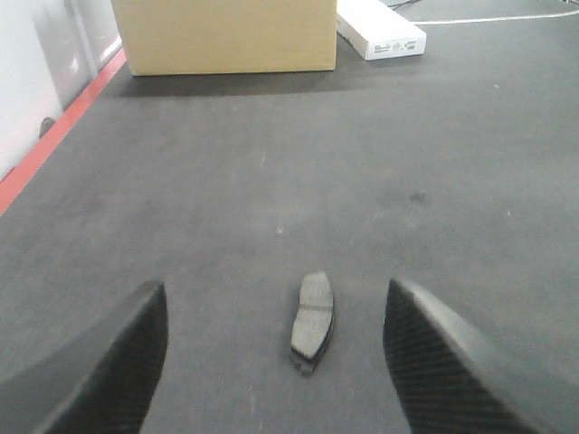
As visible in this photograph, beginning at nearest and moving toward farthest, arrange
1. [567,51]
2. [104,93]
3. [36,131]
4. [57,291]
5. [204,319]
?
[204,319], [57,291], [36,131], [104,93], [567,51]

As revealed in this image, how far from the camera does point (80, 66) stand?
102.2cm

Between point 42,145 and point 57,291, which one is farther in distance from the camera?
point 42,145

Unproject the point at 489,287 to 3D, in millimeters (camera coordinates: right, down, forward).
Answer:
(193, 82, 412)

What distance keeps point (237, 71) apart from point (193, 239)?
558 millimetres

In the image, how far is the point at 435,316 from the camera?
0.317 ft

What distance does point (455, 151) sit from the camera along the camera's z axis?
0.595 metres

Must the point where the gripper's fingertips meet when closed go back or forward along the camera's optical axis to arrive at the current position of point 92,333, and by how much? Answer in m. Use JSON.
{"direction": "back", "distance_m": 0.033}

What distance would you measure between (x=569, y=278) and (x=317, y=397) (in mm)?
301

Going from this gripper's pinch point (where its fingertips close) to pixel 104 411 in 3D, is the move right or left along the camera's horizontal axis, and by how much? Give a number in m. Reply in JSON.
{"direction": "left", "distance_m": 0.030}

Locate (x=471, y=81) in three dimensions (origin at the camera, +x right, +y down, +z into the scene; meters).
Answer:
(0.334, -0.201, 0.778)

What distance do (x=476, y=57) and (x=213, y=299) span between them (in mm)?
699

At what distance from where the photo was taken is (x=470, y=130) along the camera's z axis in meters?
0.640

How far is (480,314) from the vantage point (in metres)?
0.388

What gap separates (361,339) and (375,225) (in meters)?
0.169

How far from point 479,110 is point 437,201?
0.878ft

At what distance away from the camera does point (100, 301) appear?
0.459 meters

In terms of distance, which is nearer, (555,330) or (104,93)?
(555,330)

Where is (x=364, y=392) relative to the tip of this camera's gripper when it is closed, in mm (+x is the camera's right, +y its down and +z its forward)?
(69, 128, 245)

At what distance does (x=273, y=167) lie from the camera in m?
0.662

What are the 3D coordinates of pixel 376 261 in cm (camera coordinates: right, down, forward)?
(10.7, 7.0, 48.9)

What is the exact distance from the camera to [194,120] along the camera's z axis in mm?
810

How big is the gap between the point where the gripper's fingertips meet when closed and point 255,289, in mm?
349

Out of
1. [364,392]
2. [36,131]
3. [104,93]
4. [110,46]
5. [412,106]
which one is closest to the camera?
[364,392]

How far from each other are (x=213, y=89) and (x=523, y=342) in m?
0.734

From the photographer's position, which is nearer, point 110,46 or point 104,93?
point 104,93

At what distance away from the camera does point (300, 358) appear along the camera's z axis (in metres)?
0.388
